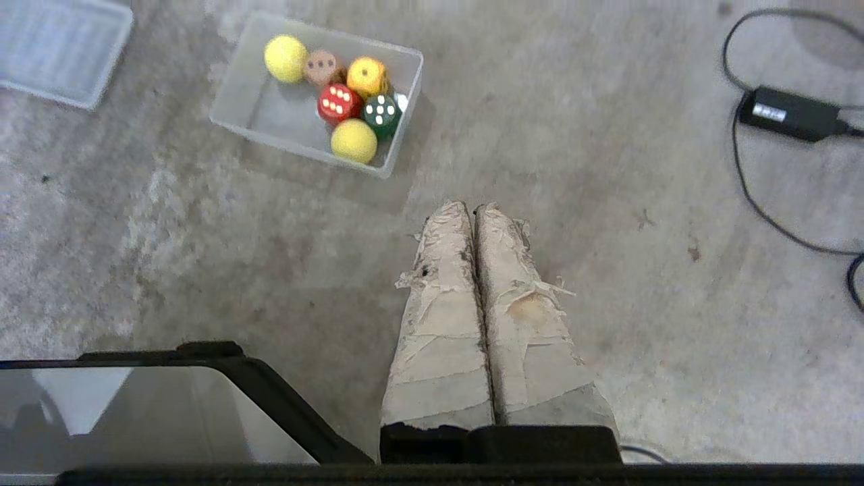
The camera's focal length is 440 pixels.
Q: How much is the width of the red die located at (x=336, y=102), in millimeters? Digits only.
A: 61
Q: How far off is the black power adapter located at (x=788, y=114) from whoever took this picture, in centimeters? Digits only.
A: 59.8
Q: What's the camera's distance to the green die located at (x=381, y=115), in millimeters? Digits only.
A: 609
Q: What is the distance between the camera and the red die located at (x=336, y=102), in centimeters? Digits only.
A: 61.7
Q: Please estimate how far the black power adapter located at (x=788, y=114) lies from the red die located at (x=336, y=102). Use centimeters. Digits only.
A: 63.3
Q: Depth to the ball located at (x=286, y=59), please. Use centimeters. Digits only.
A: 62.7
